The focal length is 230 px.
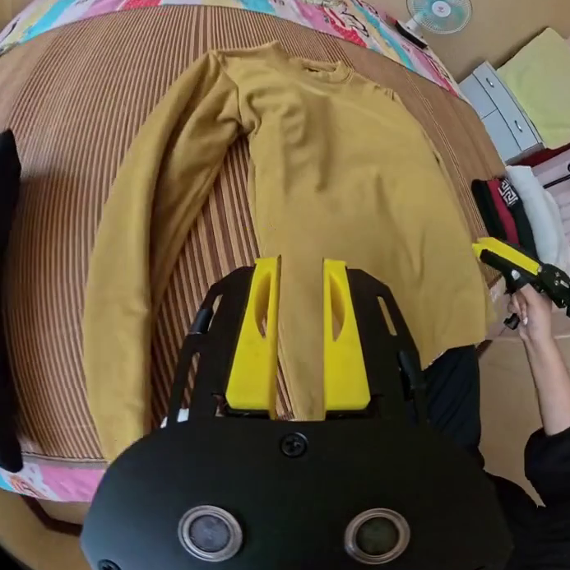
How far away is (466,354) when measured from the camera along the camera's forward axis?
0.401 m

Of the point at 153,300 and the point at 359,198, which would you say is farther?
the point at 359,198

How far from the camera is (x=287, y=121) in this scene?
0.256 meters

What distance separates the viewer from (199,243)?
0.223m

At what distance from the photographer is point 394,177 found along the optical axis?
1.006 ft

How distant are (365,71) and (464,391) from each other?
2.613ft

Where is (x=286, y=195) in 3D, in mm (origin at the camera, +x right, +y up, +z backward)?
(1, 101, -252)

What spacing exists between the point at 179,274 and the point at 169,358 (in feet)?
0.261

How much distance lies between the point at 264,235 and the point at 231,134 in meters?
0.140

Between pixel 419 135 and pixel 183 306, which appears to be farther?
pixel 419 135

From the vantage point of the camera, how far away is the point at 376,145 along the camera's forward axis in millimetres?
310

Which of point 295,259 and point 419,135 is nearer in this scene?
point 295,259

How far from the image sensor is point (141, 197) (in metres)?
0.204

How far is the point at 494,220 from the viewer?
0.449 metres

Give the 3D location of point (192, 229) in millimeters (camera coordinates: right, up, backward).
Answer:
(-95, 54, -224)

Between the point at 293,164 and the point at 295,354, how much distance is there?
21.9cm

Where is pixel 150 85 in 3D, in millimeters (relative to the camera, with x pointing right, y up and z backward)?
(-197, 268, -216)

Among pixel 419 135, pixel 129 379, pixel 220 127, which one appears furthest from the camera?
pixel 419 135

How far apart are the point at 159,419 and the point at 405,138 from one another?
52.3 centimetres

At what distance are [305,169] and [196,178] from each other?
13.1 centimetres

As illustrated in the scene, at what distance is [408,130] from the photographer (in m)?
0.326

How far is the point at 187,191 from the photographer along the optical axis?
0.737 ft

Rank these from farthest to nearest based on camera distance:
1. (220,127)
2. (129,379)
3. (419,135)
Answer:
(419,135) > (220,127) > (129,379)
